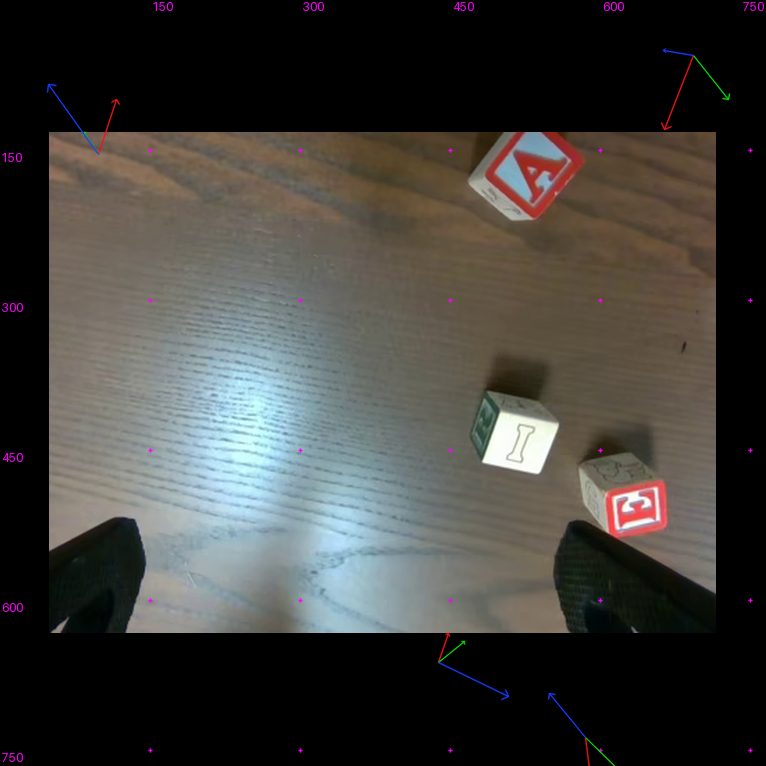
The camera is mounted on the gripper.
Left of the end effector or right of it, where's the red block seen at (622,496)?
Right
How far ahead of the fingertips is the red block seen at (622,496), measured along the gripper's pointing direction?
11.0 centimetres
